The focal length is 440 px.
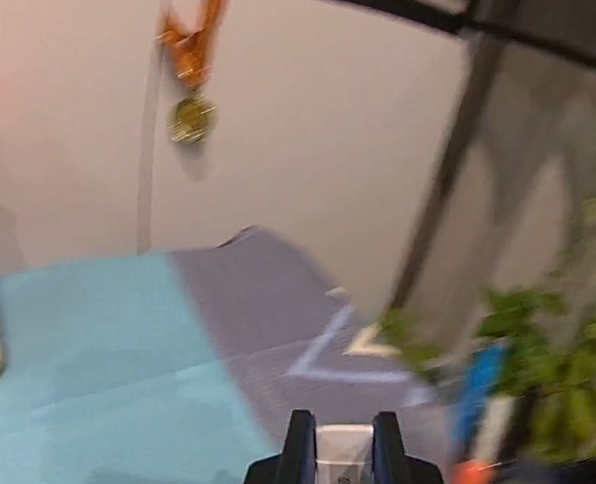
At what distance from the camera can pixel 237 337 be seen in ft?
1.238

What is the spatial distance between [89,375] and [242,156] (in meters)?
0.429

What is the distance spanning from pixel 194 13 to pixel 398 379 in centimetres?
50.9

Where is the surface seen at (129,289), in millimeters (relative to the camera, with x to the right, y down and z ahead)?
(-167, 41, 410)

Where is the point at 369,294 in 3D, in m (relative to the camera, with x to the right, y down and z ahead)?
(0.155, 0.112, 0.939)

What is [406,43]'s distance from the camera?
0.662m

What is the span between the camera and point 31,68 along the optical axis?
1.496 feet

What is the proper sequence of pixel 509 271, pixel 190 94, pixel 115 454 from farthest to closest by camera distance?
pixel 509 271 → pixel 190 94 → pixel 115 454

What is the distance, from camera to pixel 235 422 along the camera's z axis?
0.295 meters

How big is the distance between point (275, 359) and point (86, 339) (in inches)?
6.52

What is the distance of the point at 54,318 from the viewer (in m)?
0.352

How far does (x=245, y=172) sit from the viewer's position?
675mm

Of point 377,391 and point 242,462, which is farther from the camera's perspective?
point 377,391

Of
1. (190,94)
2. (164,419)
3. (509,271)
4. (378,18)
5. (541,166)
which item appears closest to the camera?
(164,419)

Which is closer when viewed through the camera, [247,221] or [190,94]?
[190,94]

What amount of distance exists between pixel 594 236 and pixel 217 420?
64.1 cm

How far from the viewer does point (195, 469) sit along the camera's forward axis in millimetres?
255

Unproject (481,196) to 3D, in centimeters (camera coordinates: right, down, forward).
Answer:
(37.3, -10.3, 84.6)

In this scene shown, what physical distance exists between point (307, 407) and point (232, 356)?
79mm

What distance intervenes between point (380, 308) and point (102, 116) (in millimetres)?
711

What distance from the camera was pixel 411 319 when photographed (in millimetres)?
1034

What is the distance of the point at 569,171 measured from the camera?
635 millimetres

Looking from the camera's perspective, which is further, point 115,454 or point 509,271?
point 509,271
